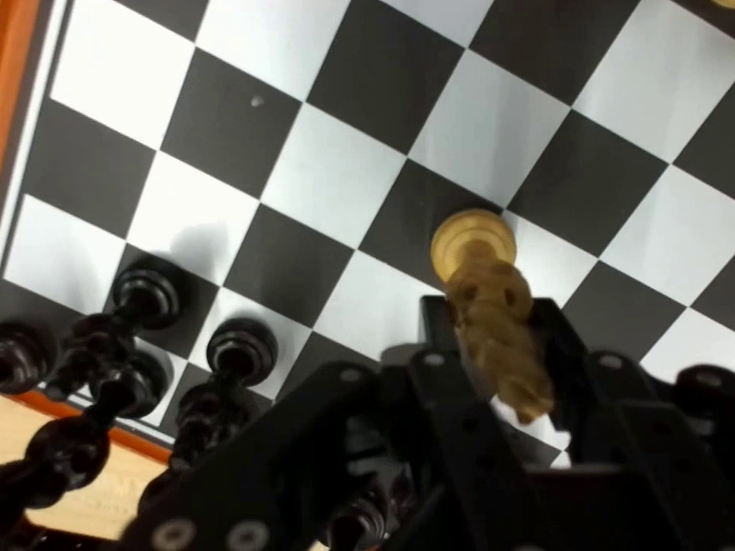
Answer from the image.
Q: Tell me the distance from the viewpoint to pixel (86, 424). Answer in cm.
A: 20.1 cm.
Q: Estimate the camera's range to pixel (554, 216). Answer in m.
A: 0.194 m.
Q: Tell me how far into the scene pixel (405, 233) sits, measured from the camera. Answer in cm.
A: 20.3 cm.
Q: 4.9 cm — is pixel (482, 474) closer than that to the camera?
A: No.
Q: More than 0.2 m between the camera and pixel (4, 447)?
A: Yes.
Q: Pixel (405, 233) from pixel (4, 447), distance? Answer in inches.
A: 9.6 in.
